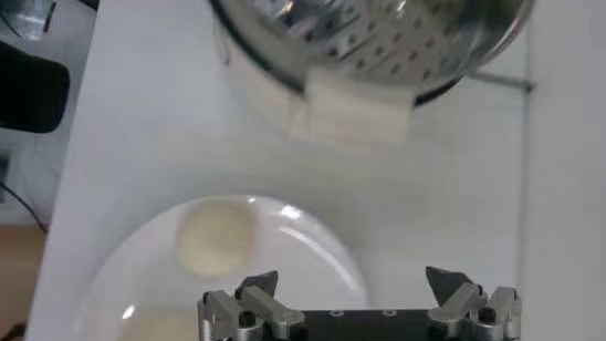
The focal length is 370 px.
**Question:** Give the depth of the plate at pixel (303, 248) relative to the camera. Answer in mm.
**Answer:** 433 mm

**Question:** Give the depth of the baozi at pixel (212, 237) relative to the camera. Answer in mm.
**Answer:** 409 mm

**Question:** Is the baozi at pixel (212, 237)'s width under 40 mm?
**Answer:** no

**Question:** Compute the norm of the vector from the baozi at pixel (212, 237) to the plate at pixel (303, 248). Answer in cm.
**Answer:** 10.4 cm

